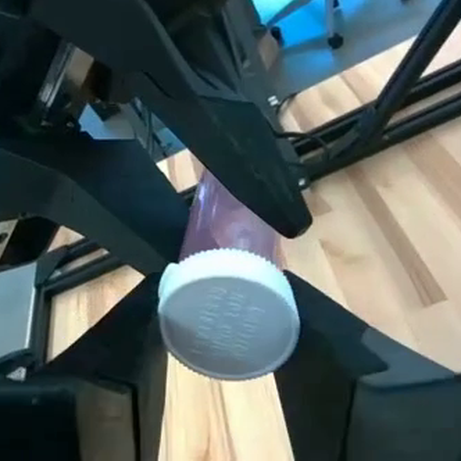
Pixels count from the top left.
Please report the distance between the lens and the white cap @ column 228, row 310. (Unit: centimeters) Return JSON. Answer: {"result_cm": 8}
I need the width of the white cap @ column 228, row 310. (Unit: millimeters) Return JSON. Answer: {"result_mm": 24}
